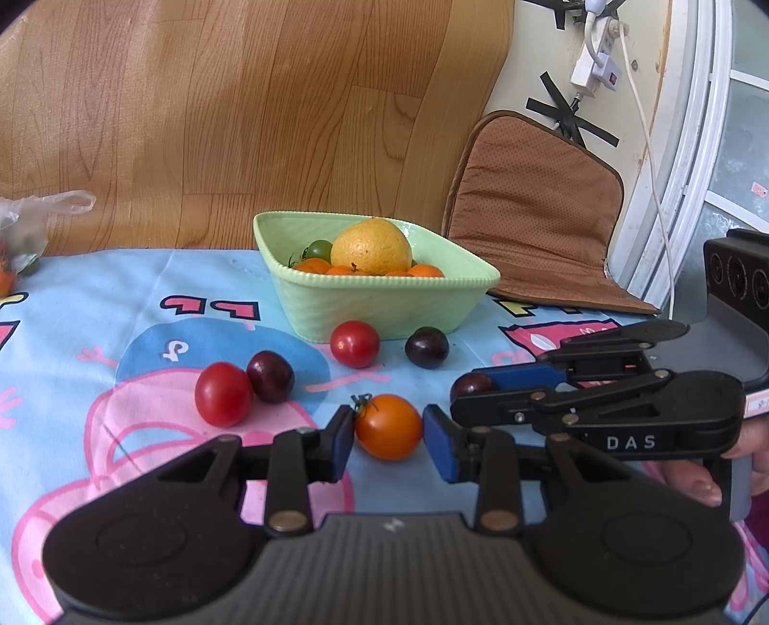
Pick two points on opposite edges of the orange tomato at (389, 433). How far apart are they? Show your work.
True size: about 2.9 cm
Endpoints: (389, 394), (389, 460)
Size in the image = 460 - 394 = 66 px
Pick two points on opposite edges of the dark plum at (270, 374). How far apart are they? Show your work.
True size: about 2.7 cm
Endpoints: (261, 351), (282, 402)
Size in the image = sqrt((282 - 261)^2 + (402 - 351)^2) = 55 px
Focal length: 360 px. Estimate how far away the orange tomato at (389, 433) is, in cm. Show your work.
Depth = focal length * true size / size in the image = 360 * 2.9 / 66 = 15.8 cm
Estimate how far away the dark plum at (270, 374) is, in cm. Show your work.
Depth = focal length * true size / size in the image = 360 * 2.7 / 55 = 17.7 cm
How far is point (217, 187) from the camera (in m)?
0.344
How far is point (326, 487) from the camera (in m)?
0.138
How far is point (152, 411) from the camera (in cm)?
14.3
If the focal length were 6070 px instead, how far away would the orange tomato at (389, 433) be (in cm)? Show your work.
Depth = focal length * true size / size in the image = 6070 * 2.9 / 66 = 266.7 cm
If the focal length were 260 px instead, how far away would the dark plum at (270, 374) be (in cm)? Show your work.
Depth = focal length * true size / size in the image = 260 * 2.7 / 55 = 12.8 cm
